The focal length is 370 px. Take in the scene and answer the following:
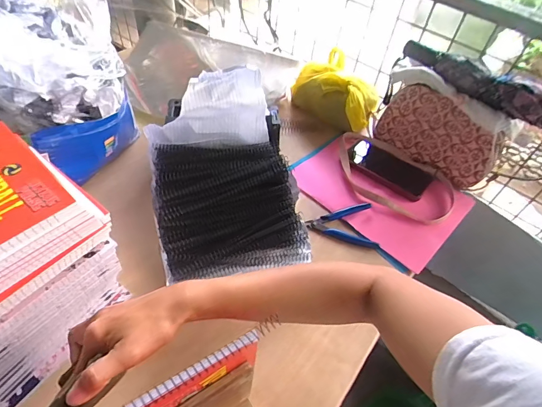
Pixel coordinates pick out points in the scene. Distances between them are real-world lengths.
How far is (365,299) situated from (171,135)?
424 mm

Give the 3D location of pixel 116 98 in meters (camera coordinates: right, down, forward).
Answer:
(-0.228, -0.156, 0.542)

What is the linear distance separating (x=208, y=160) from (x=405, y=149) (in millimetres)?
395

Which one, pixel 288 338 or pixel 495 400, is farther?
pixel 288 338

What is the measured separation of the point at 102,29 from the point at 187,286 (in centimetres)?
39.9

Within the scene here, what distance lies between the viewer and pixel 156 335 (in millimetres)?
334

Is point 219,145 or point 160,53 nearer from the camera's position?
point 219,145

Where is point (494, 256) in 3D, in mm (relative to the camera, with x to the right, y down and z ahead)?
(540, 127, 888)

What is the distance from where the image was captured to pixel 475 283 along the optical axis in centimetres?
97.4

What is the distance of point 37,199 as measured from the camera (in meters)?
0.325

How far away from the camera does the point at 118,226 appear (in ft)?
1.926

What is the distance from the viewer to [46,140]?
1.696 ft

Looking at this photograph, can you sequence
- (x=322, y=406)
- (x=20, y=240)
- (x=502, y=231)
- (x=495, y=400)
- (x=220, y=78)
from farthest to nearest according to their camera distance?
(x=502, y=231), (x=220, y=78), (x=322, y=406), (x=20, y=240), (x=495, y=400)

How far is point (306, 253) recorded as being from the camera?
1.890 feet

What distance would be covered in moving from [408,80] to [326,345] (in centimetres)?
48.7

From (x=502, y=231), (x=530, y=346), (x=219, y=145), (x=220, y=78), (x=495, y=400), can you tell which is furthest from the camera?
(x=502, y=231)

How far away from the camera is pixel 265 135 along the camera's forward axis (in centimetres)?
63.8

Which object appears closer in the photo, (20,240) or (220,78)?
(20,240)

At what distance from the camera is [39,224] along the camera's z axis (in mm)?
314

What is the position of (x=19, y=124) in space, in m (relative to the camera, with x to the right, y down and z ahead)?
(-0.352, -0.110, 0.514)

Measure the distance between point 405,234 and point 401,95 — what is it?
0.860ft

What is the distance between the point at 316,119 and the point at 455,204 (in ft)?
1.058

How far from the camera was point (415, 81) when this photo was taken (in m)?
0.663
